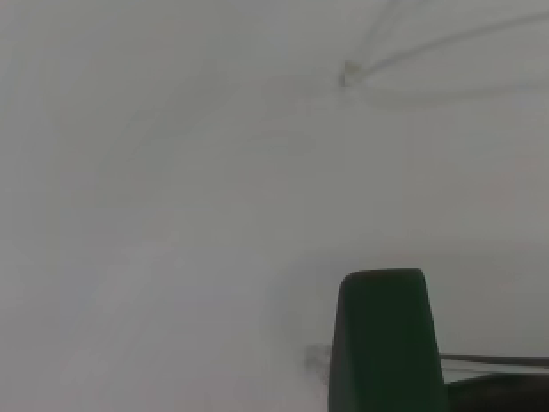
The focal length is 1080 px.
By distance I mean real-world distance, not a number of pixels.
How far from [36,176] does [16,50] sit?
0.227ft

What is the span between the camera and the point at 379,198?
1.117 feet

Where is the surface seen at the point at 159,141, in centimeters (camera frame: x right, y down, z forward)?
(-4.1, -2.3, 38.3)

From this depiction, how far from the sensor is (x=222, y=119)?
378mm

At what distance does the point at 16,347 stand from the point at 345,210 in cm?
11.8

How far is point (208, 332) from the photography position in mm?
336

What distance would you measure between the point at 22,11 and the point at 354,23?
152 mm

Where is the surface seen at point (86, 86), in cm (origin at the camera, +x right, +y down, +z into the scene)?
(-7.2, -4.6, 41.1)

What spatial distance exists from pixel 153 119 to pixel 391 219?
10.2 centimetres

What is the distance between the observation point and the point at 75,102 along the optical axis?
0.408 meters

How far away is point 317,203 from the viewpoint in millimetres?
347

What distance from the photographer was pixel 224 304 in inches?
13.36

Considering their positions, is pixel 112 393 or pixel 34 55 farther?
pixel 34 55

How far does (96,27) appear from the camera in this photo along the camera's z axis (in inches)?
16.79

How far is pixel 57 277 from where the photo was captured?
1.205 feet

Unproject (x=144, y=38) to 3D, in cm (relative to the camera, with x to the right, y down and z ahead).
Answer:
(-5.0, -6.5, 41.3)

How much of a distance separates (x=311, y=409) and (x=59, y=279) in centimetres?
10.5

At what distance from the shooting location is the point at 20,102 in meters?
0.419

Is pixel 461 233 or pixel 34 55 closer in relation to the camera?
pixel 461 233

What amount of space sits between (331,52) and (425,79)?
0.037 metres

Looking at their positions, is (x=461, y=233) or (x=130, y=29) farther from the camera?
(x=130, y=29)
